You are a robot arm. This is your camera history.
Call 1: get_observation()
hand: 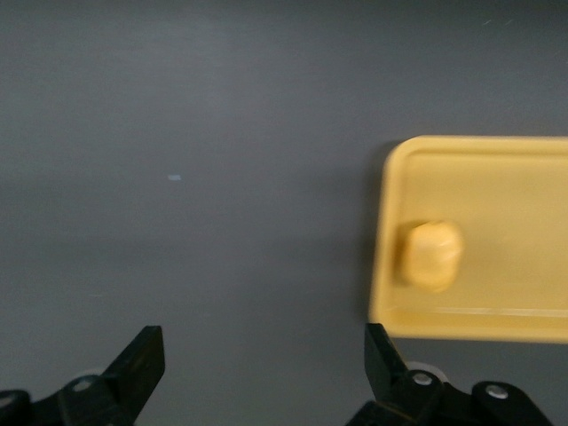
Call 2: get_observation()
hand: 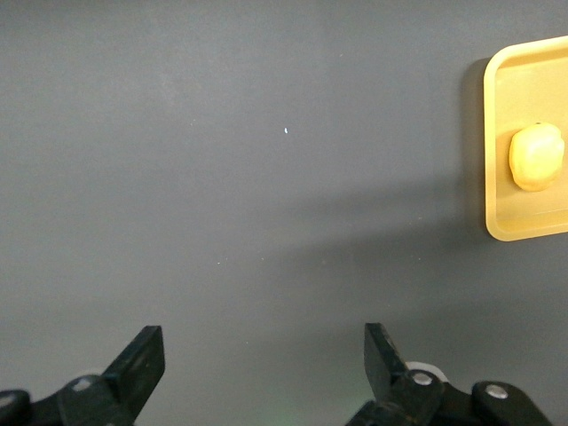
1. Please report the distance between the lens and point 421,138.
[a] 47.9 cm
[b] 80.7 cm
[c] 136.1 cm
a
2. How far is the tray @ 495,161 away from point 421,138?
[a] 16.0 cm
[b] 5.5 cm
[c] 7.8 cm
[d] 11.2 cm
d
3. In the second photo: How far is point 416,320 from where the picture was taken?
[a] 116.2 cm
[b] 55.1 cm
b
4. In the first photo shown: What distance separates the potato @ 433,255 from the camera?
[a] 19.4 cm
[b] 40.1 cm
b
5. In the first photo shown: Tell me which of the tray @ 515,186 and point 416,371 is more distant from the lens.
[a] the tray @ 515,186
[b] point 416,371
a
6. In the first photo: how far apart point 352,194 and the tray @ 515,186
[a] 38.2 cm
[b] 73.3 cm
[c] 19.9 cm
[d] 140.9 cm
c
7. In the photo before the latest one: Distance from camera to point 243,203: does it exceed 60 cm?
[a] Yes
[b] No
b
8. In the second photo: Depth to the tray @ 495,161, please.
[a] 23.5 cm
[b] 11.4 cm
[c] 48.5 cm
c
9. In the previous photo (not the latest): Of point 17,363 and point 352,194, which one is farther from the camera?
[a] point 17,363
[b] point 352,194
a
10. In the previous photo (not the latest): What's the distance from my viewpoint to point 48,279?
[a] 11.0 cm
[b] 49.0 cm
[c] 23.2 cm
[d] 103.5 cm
b
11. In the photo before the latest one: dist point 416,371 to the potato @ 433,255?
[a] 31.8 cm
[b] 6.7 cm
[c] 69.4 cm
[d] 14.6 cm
a
